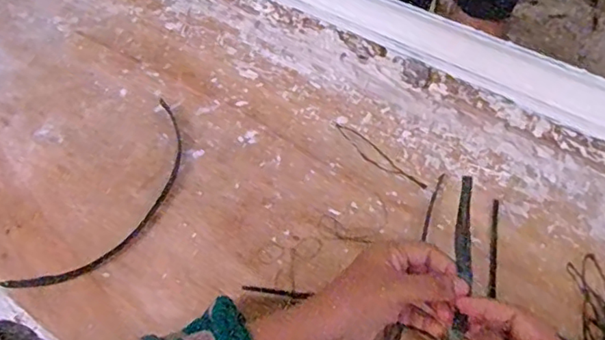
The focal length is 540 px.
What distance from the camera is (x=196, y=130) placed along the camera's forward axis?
61.6 centimetres

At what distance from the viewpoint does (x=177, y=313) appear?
481mm

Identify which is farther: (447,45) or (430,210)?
(447,45)

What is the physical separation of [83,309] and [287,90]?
1.125 ft

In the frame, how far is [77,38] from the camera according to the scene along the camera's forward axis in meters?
0.721

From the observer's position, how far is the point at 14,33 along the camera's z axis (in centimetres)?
71.3

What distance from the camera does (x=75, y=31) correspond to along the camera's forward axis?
28.77 inches

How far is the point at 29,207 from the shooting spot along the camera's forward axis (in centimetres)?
53.6

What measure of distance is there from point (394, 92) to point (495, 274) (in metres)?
0.256

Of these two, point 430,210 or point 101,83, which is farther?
point 101,83

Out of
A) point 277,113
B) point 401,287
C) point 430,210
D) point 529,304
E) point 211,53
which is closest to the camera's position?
point 401,287

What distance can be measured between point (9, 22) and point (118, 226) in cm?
40.8

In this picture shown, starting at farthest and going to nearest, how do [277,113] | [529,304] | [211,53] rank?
[211,53] → [277,113] → [529,304]

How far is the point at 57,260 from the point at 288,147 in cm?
26.1

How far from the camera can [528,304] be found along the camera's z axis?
1.663 ft

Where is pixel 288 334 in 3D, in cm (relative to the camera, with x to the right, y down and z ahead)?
(-1.1, 12.4, 42.4)

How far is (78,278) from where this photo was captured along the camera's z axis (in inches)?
19.40

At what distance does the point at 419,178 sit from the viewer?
0.592m

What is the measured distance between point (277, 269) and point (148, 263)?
0.120 meters

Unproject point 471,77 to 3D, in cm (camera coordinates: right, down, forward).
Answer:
(19.5, -10.9, 62.6)

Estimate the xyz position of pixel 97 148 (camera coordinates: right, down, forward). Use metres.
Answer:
(-0.230, -0.025, 0.596)

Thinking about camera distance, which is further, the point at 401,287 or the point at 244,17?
the point at 244,17

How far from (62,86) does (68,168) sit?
13.9cm
